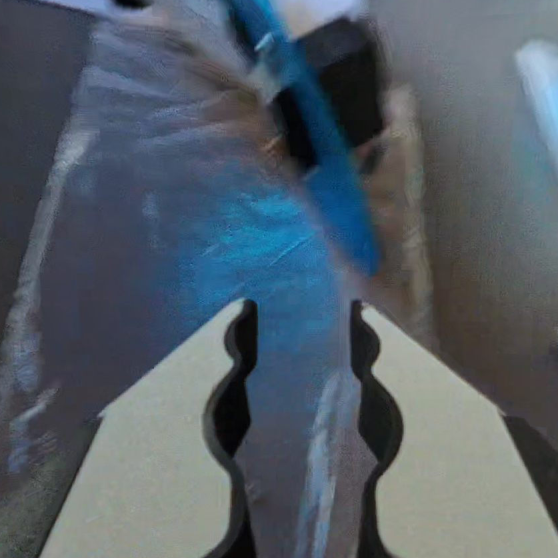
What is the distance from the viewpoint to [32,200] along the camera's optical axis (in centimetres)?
24.1

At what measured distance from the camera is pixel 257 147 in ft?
0.96

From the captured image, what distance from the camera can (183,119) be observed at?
0.947 feet

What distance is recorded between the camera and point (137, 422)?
0.301 ft

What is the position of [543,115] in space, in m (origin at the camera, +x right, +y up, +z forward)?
(0.179, 0.105, 0.376)

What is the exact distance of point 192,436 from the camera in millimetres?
87

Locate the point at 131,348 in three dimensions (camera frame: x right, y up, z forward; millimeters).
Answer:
(-58, -30, 213)

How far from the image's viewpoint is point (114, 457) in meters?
0.08

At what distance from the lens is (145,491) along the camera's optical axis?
7.7 cm

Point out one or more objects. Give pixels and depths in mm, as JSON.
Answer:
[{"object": "servo", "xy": [347, 72], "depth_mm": 196}, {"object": "blue plate", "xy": [323, 155], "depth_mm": 202}]

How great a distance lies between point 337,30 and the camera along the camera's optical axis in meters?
0.20
